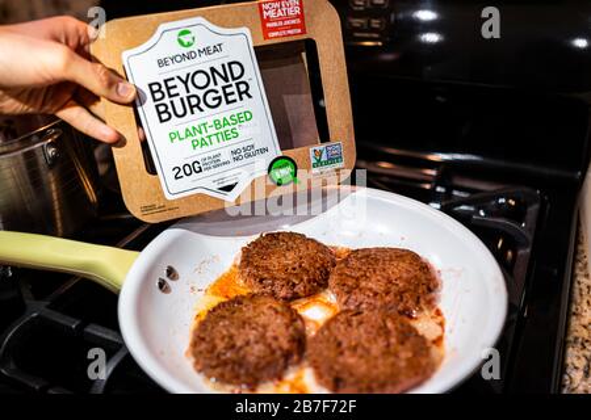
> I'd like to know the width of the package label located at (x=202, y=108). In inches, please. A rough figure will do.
4
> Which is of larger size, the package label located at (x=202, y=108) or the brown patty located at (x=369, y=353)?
package label
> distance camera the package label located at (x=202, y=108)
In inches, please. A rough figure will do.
29
